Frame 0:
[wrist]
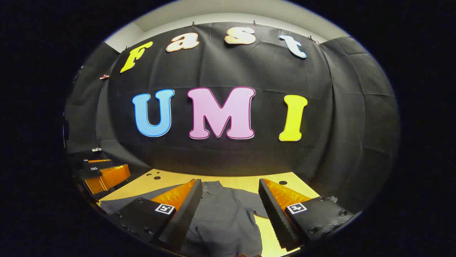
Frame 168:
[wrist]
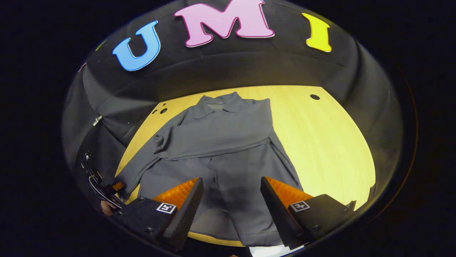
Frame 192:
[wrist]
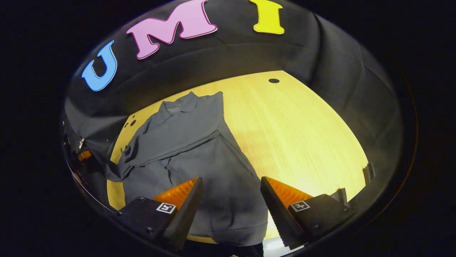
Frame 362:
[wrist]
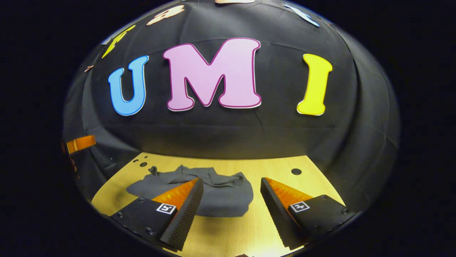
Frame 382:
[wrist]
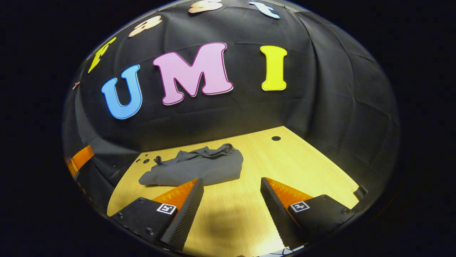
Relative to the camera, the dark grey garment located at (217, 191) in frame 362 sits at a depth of 383 mm.
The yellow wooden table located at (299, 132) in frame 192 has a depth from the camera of 283 mm.
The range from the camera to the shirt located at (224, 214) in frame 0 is 363 mm.
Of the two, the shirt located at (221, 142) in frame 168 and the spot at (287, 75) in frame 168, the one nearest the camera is the shirt located at (221, 142) in frame 168.
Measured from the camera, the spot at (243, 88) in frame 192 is 493 mm away.
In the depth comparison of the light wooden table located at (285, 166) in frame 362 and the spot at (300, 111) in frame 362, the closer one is the spot at (300, 111) in frame 362.
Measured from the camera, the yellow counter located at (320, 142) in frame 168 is 278 mm away.
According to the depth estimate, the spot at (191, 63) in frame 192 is 428 mm from the camera.
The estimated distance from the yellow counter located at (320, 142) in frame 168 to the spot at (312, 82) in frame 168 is 473 mm.
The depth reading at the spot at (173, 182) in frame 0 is 610 mm.
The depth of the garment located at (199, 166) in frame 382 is 481 mm.
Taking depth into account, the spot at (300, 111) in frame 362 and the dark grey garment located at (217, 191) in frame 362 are 490 mm apart.
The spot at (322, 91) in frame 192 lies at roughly 491 mm from the camera.
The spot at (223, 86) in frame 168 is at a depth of 604 mm.
